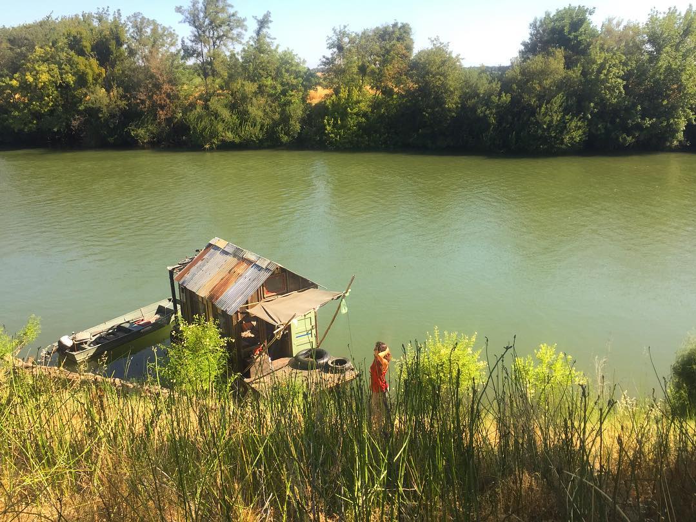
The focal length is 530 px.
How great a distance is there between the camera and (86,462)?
3284mm

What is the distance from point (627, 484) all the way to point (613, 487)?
82mm

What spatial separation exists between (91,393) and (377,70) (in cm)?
3638

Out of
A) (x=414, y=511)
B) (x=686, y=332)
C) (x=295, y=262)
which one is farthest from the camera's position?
(x=295, y=262)

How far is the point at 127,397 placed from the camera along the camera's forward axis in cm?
369

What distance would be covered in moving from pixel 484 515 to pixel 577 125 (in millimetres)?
30441

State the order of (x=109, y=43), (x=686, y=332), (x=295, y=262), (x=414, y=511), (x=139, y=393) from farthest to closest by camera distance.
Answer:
(x=109, y=43) → (x=295, y=262) → (x=686, y=332) → (x=139, y=393) → (x=414, y=511)

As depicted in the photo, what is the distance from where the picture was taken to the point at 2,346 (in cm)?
808

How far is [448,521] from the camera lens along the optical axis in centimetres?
277

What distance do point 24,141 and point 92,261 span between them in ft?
105

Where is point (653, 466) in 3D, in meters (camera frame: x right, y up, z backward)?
(1.84, -1.24, -3.19)

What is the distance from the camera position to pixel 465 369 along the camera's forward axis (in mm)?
7304

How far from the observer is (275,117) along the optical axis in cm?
3741

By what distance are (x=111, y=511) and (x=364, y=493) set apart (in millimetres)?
1378

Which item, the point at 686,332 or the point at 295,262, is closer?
the point at 686,332

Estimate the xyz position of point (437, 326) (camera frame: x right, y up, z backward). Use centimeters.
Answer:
(205, -149, -1211)

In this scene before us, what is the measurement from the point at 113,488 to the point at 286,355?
6623 mm

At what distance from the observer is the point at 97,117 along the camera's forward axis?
3882 centimetres

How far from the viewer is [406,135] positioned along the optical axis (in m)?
35.5

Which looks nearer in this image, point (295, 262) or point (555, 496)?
point (555, 496)

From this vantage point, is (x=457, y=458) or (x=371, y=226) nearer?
(x=457, y=458)

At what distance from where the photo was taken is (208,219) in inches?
821

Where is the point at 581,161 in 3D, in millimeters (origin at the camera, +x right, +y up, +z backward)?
(12634, 5376, -28695)
